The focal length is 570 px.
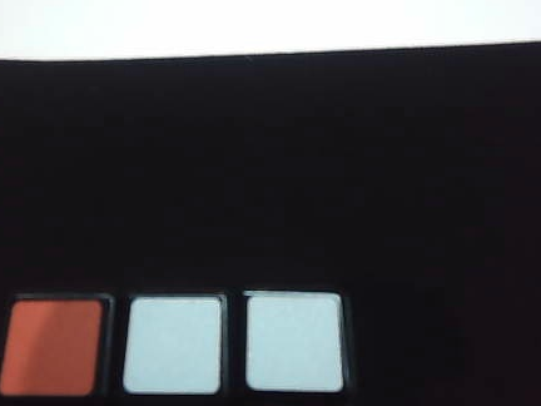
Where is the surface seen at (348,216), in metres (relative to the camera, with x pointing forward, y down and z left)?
(0.196, 0.004, -0.026)

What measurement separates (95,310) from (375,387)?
0.336 ft

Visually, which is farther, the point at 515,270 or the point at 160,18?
the point at 160,18

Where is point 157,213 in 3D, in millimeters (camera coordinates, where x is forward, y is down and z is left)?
(204, 4, 41)

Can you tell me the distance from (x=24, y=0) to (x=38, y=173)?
0.333 ft

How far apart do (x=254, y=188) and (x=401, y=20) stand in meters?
0.094

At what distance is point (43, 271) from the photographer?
0.652ft

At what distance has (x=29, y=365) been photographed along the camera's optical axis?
91mm

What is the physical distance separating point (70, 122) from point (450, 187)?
14.7 centimetres

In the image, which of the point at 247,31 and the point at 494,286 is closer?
the point at 494,286

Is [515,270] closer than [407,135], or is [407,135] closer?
[515,270]

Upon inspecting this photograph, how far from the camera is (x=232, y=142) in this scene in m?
0.214

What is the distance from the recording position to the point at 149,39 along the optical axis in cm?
24.5

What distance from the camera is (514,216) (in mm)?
190

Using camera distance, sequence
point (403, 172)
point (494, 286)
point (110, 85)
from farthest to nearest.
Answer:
point (110, 85) → point (403, 172) → point (494, 286)

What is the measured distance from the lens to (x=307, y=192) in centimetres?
20.1

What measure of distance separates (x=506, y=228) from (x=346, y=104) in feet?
0.231

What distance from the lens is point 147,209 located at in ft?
0.672

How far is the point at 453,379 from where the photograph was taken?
0.170m

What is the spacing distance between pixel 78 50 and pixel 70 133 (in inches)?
1.80

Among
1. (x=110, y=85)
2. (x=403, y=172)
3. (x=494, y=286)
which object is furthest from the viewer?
(x=110, y=85)

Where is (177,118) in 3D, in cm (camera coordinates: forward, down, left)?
(22.1, -3.3, 3.7)

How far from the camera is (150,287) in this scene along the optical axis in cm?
19.1
